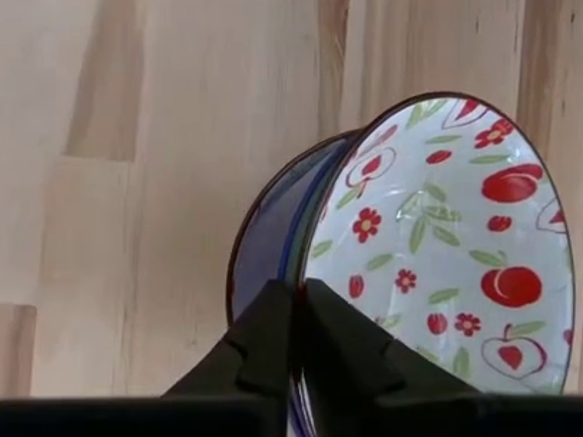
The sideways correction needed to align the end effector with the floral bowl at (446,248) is 5.4 centimetres right.
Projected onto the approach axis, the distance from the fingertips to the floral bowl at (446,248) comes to 4.5 centimetres.
